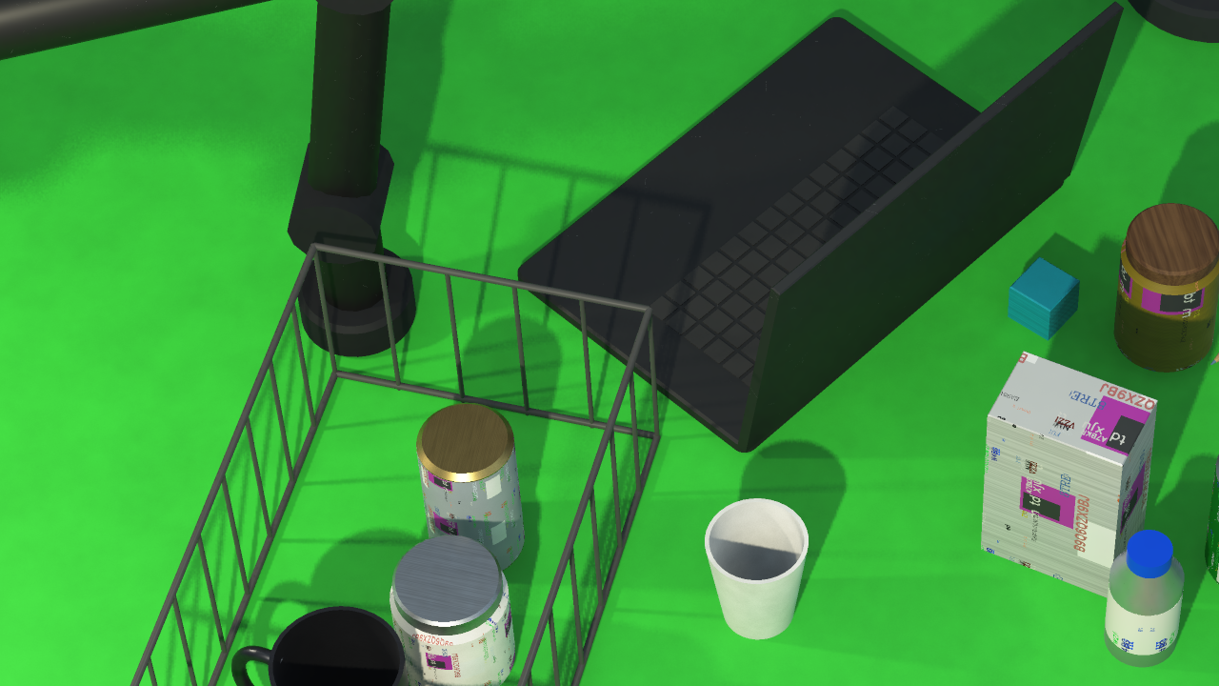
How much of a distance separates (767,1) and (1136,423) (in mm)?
597

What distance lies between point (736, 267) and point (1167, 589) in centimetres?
44.2

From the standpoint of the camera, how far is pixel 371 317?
2.852 m

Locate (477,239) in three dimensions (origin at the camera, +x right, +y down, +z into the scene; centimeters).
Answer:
(-9.7, -7.6, 293.7)

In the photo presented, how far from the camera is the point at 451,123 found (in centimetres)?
300.7

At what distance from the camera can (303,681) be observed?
265.4 cm

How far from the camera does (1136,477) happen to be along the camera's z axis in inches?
104.47

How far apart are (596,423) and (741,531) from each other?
0.569ft

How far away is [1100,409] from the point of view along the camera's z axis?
2623 millimetres

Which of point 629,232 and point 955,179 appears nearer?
point 955,179

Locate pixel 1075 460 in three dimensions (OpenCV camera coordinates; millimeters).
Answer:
(306, 77, 2615)

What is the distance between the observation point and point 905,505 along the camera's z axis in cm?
277.3

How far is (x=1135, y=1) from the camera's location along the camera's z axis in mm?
3033

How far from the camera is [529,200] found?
9.702 feet

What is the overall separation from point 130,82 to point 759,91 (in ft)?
1.580

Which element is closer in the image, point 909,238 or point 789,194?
point 909,238
